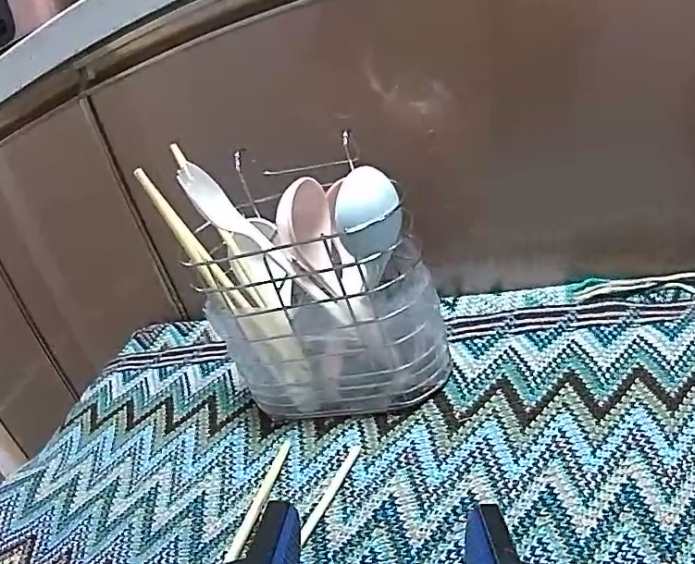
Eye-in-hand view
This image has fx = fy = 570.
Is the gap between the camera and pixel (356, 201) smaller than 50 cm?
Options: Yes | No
Yes
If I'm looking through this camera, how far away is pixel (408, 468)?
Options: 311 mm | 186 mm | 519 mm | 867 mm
311 mm
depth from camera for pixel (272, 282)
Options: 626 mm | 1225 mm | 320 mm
320 mm
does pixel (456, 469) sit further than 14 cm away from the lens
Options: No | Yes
Yes
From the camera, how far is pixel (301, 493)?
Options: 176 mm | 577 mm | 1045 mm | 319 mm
319 mm
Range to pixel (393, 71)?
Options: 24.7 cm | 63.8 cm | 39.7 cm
39.7 cm
